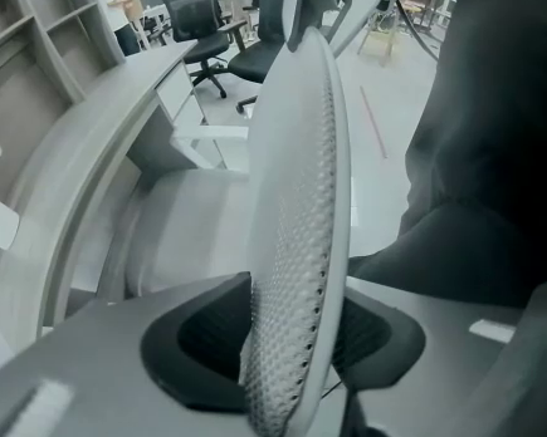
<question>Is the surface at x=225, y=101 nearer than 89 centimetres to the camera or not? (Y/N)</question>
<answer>N</answer>
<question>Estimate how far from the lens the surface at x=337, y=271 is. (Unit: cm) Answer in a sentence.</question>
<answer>It's 8 centimetres away.</answer>
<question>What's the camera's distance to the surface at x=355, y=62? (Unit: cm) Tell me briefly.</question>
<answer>Around 165 centimetres.</answer>
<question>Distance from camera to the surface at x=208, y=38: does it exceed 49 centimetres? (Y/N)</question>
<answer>Y</answer>
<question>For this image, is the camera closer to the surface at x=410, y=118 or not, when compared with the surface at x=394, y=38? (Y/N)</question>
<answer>Y</answer>
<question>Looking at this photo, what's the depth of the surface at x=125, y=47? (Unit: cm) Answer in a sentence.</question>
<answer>It's 158 centimetres away.</answer>
